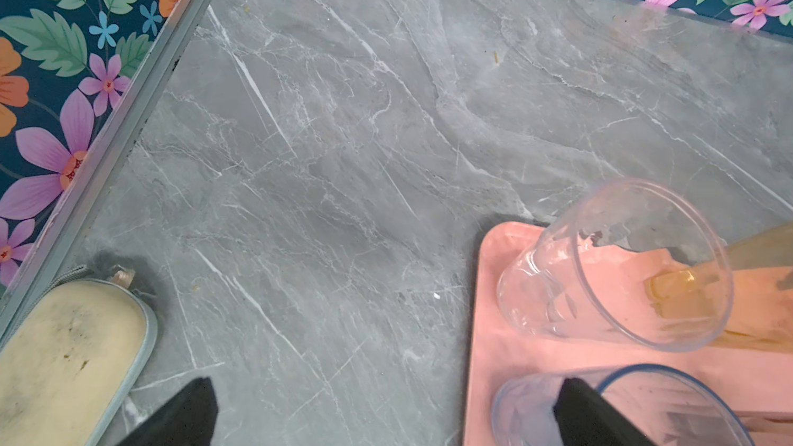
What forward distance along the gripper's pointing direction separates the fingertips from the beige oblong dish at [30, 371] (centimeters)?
8.5 cm.

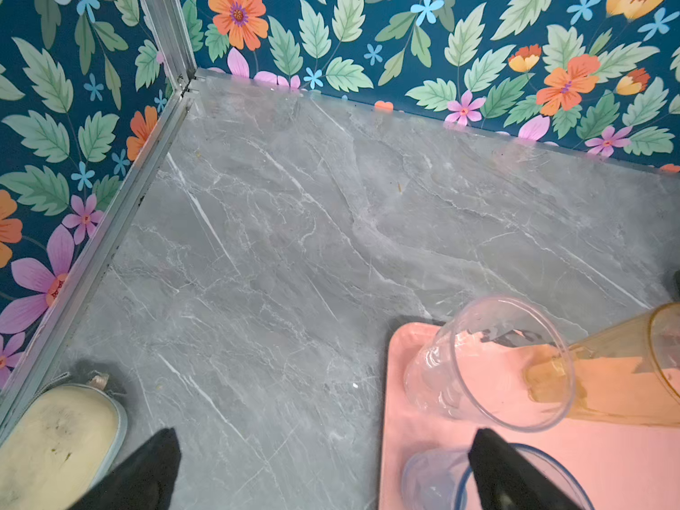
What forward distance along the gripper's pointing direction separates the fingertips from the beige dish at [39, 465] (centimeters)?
7.9 cm.

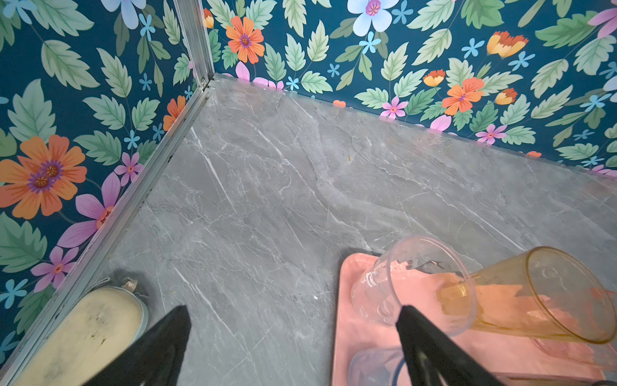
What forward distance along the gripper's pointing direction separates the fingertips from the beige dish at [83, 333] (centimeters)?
7.5 cm.

